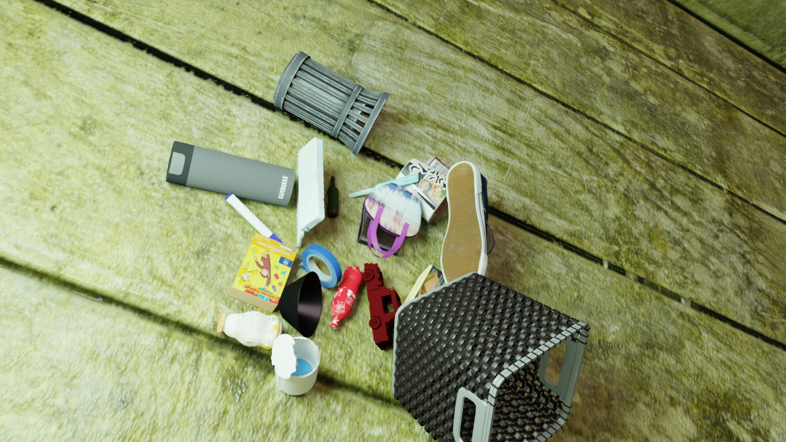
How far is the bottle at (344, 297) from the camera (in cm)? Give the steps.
Endpoints: (357, 266), (332, 328)
Real size ≈ 13.6 cm
Apparent size = √((357 − 332)² + (328 − 266)²) = 67 px
Focal length ≈ 560 px
Depth = focal length × real size ÷ apparent size = 560 × 13.6 ÷ 67 = 113.7 cm
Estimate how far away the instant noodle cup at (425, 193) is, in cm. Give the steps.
Endpoints: (409, 160), (441, 210)
Real size ≈ 13.9 cm
Apparent size = √((441 − 409)² + (210 − 160)²) = 59 px
Depth = focal length × real size ÷ apparent size = 560 × 13.9 ÷ 59 = 131.9 cm
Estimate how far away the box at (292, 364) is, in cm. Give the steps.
Endpoints: (296, 336), (296, 395)
Real size ≈ 10.1 cm
Apparent size = 395 − 336 = 59 px
Depth = focal length × real size ÷ apparent size = 560 × 10.1 ÷ 59 = 95.9 cm
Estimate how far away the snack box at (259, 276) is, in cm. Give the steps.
Endpoints: (276, 241), (251, 304)
Real size ≈ 13.1 cm
Apparent size = √((276 − 251)² + (304 − 241)²) = 68 px
Depth = focal length × real size ÷ apparent size = 560 × 13.1 ÷ 68 = 107.9 cm
